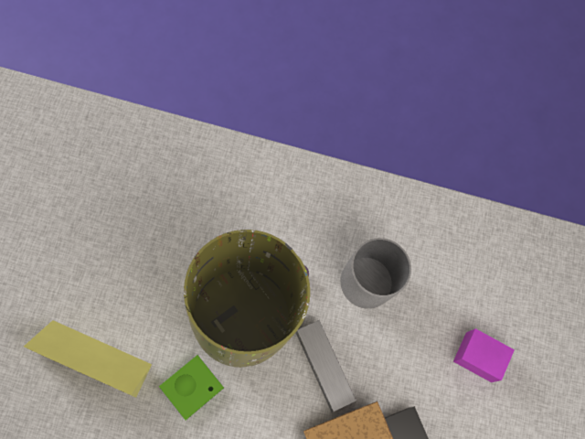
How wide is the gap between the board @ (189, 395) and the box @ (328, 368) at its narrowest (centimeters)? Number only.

11.4

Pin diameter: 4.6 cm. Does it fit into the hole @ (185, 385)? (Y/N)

N

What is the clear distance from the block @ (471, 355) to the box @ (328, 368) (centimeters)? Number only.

14.4

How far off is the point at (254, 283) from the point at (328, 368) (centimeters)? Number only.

14.6

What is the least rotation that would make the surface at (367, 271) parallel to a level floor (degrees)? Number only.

0

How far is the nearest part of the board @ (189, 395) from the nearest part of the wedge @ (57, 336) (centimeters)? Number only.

2.1

